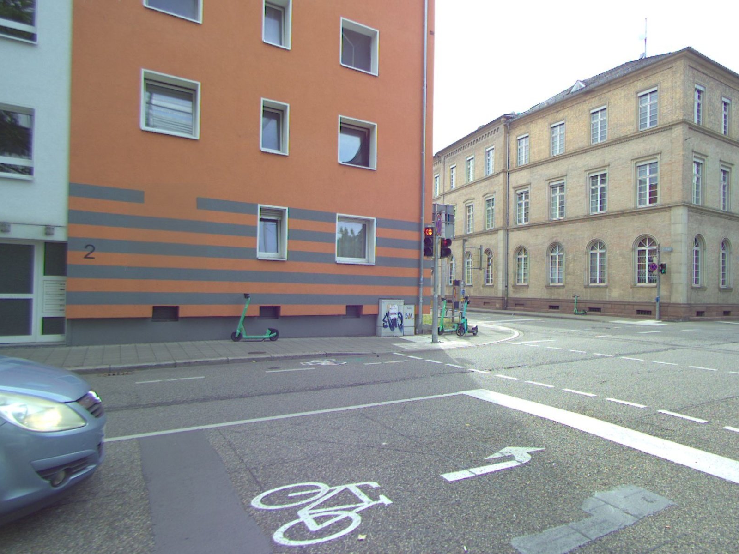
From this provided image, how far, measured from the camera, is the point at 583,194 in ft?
92.7

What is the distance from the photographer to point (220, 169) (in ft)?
38.0

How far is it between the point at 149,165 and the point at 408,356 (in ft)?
24.0

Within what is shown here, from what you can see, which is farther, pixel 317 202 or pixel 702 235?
pixel 702 235

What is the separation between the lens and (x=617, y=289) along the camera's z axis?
26.1m

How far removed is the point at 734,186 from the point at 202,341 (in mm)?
30942

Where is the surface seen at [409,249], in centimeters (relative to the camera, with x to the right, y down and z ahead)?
(127, -84, 1436)

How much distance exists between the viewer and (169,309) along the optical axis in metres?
11.3

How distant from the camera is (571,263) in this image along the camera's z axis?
2888cm

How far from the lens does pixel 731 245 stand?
26367mm

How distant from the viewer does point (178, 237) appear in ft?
37.7

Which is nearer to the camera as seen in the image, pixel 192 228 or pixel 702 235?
pixel 192 228

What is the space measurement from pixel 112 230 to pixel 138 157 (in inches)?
67.6

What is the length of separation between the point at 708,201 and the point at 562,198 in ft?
25.8

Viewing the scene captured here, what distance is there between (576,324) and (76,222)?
54.9 ft

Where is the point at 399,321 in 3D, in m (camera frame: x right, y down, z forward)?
(0.92, 1.32, 13.94)

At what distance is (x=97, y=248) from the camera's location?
1027cm

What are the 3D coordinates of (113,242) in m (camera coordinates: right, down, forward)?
(-5.73, -0.74, 10.41)

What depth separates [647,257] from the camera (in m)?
23.8

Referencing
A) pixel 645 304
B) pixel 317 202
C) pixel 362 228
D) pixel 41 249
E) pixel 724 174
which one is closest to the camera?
pixel 41 249

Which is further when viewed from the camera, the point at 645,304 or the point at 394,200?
the point at 645,304

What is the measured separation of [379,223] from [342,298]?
251 cm

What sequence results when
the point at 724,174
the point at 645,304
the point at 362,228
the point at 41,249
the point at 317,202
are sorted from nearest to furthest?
the point at 41,249
the point at 317,202
the point at 362,228
the point at 645,304
the point at 724,174
